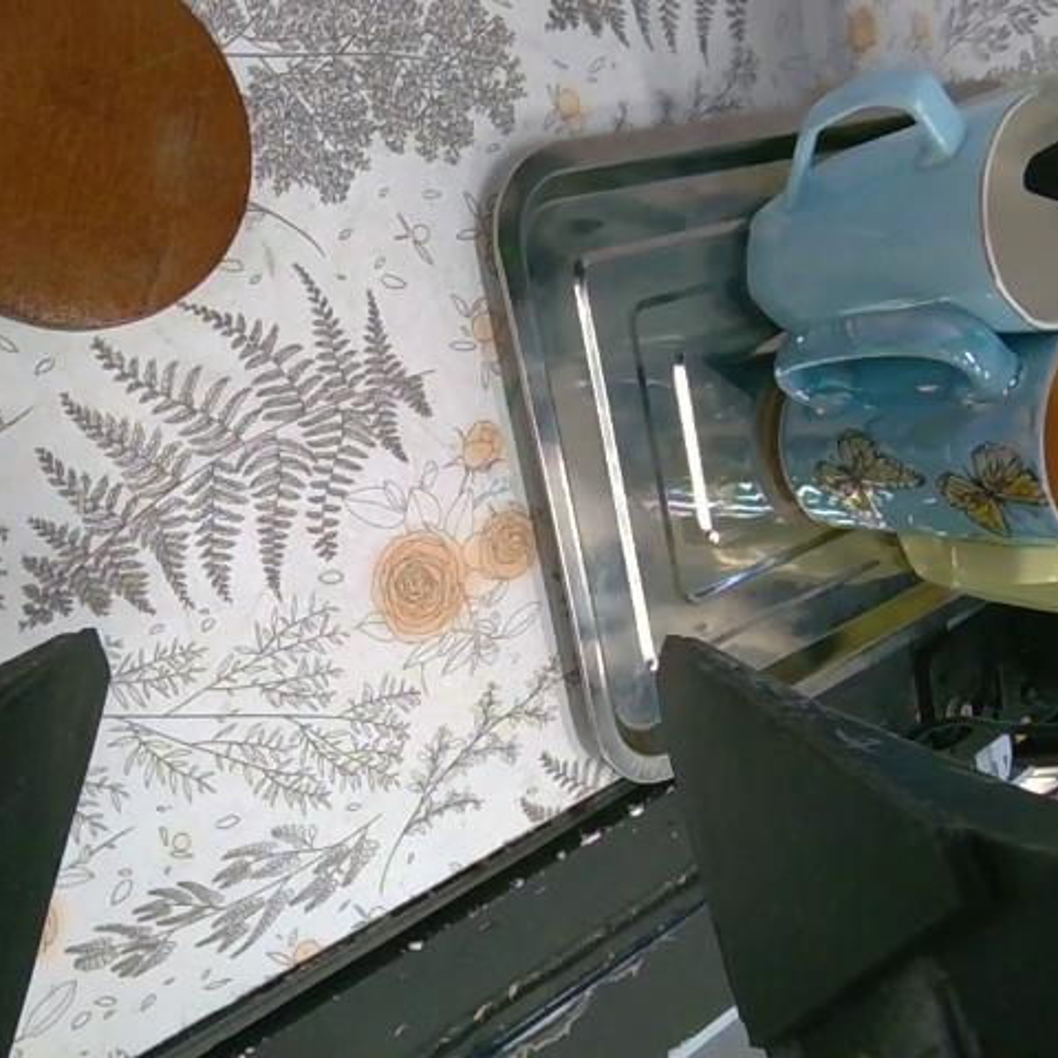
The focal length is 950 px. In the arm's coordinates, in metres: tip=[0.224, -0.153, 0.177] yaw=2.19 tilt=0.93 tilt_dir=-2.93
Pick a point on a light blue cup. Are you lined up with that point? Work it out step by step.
Light blue cup: pixel (909, 221)
Spot straight below the gripper: (128, 575)
Offset right in the image ≈ 0.248 m
Offset up in the image ≈ 0.122 m
Image right, in the arm's axes = (cos(yaw), sin(yaw)) = (cos(2.19), sin(2.19)) = (-0.580, 0.814)
Image up, in the arm's axes = (-sin(yaw), cos(yaw)) = (-0.814, -0.580)
Move = offset right × image right + offset up × image up = 0.248 × (-0.580, 0.814) + 0.122 × (-0.814, -0.580) = (-0.243, 0.131) m
Goal = tip + move = (0.224, -0.153) + (-0.243, 0.131) = (-0.019, -0.022) m
Length of the move = √((-0.243)² + 0.131²) = 0.276 m
Lined up (within 0.02 m)? 0.276 ≥ 0.02, so no
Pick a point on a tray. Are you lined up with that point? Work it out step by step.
Tray: pixel (686, 560)
Spot straight below the gripper: (128, 575)
Offset right in the image ≈ 0.238 m
Offset up in the image ≈ -0.002 m
Image right, in the arm's axes = (cos(yaw), sin(yaw)) = (cos(2.19), sin(2.19)) = (-0.580, 0.814)
Image up, in the arm's axes = (-sin(yaw), cos(yaw)) = (-0.814, -0.580)
Move = offset right × image right + offset up × image up = 0.238 × (-0.580, 0.814) + (-0.002) × (-0.814, -0.580) = (-0.136, 0.195) m
Goal = tip + move = (0.224, -0.153) + (-0.136, 0.195) = (0.088, 0.042) m
Length of the move = √((-0.136)² + 0.195²) = 0.238 m
Lined up (within 0.02 m)? 0.238 ≥ 0.02, so no
